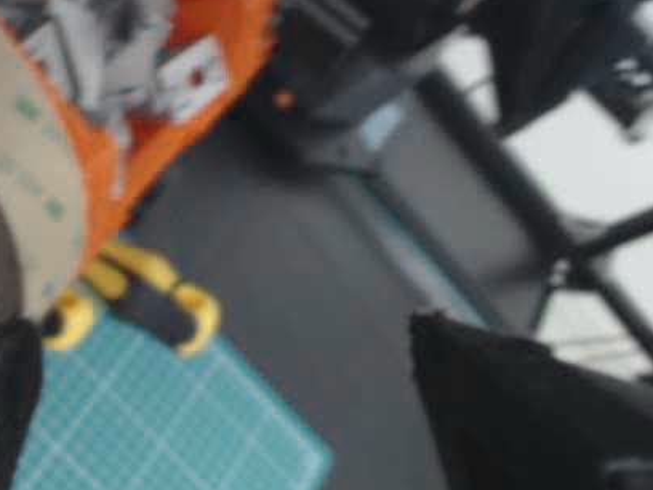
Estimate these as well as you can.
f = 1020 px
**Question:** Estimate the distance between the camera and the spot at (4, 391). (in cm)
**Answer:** 13.8 centimetres

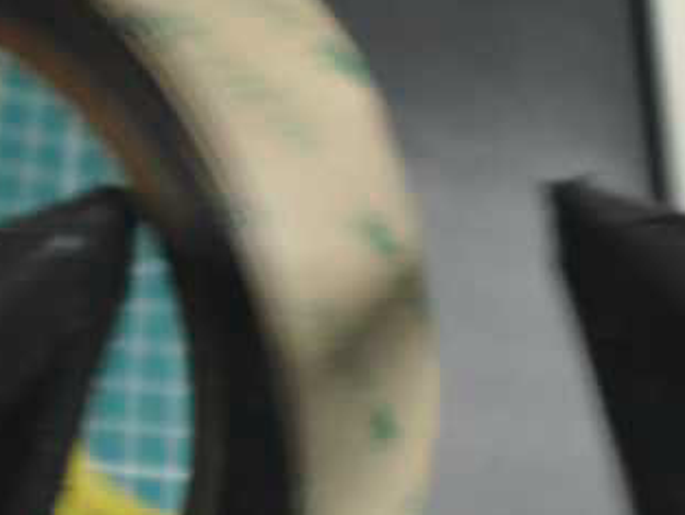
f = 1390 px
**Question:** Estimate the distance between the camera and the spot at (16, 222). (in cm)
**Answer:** 14.2 centimetres

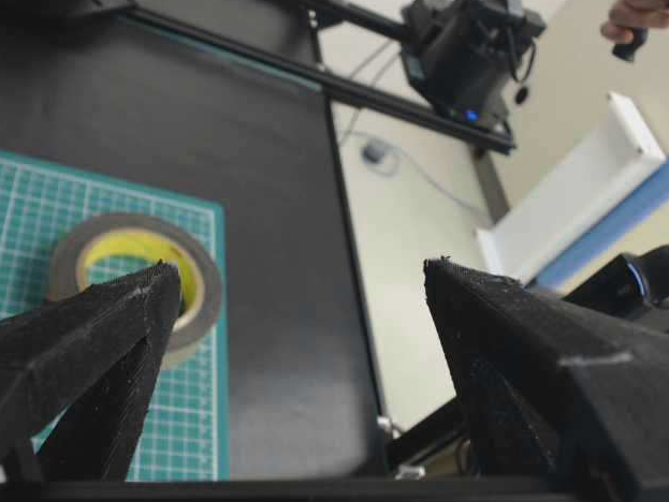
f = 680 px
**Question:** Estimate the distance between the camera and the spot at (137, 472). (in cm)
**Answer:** 41.2 centimetres

